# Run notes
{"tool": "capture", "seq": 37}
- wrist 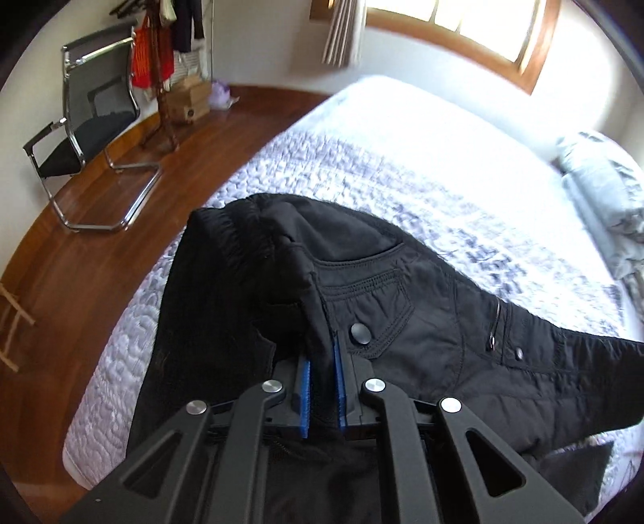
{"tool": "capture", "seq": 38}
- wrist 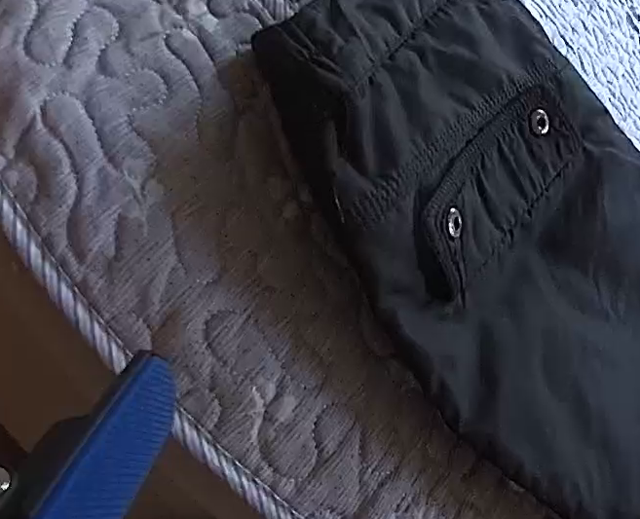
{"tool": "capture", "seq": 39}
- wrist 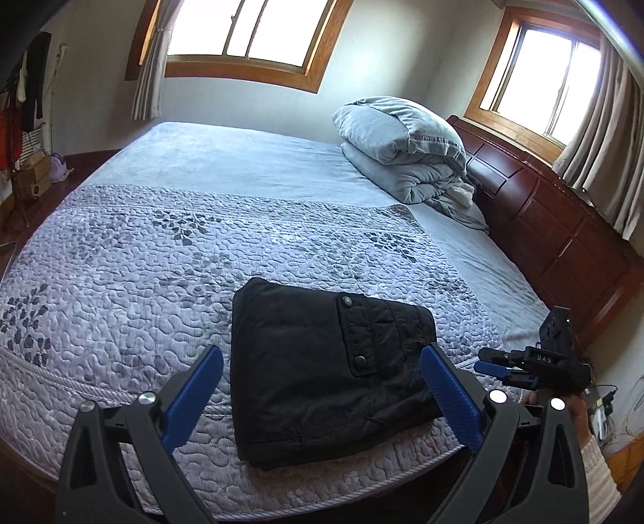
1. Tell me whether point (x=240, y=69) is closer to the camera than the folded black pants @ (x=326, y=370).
No.
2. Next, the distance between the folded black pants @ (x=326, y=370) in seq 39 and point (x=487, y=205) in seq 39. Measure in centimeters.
roughly 148.1 centimeters
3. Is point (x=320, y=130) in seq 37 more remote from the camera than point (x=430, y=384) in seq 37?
Yes.
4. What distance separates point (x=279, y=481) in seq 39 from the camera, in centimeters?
It's 22.2 centimeters away.
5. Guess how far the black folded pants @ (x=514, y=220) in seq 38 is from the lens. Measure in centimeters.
Maybe 26.5 centimeters.
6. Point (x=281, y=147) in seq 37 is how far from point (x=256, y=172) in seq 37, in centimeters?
12.1 centimeters
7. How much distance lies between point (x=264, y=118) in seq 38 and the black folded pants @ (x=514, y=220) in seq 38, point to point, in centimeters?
About 12.3 centimeters.
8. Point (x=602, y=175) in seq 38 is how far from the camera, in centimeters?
Maybe 29.1 centimeters.
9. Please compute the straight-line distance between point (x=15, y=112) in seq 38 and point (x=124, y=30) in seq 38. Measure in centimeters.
Roughly 6.1 centimeters in a straight line.
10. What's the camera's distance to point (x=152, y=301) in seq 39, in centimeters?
About 34.3 centimeters.
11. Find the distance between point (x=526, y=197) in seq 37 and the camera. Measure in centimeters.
That's 57.7 centimeters.
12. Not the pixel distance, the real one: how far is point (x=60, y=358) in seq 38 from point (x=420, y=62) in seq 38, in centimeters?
That's roughly 19.2 centimeters.
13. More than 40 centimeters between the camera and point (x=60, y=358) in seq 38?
No.
